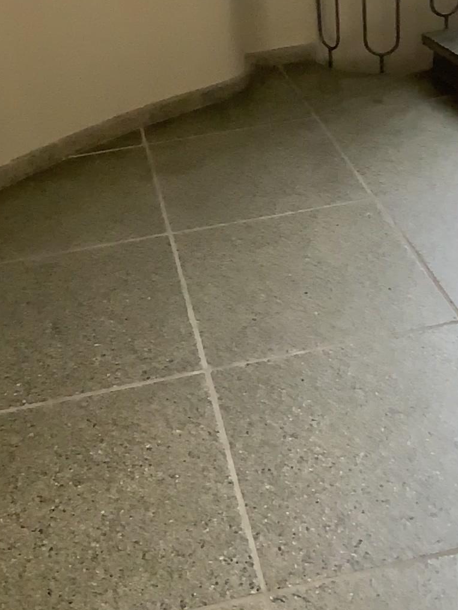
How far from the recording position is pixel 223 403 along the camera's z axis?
232 centimetres

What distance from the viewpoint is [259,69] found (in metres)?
4.16

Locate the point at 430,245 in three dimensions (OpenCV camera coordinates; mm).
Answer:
(593, -174, 2805)

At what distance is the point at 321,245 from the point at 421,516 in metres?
1.09

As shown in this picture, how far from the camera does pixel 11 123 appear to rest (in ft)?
11.2

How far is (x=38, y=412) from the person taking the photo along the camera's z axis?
2.35 meters

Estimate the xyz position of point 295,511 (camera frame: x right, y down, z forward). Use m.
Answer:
(0.14, 0.42, 2.00)

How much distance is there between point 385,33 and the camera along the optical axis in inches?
166

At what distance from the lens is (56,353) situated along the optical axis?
8.33 feet

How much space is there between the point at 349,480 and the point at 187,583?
1.34 ft

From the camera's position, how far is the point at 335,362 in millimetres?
2398

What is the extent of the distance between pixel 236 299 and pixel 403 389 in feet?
1.94

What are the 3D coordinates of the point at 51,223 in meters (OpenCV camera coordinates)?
(-0.58, -0.27, 3.16)

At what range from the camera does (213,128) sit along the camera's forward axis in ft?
12.1

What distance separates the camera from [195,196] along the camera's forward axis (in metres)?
3.22
